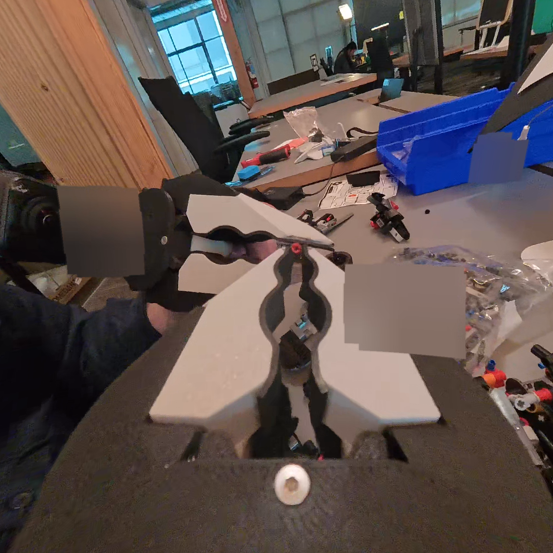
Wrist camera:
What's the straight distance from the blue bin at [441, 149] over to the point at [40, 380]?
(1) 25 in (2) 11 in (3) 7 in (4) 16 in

1

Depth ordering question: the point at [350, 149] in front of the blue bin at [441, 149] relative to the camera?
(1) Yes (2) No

2

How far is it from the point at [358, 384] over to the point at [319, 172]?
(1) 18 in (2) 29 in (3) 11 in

2

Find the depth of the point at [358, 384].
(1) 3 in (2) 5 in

1

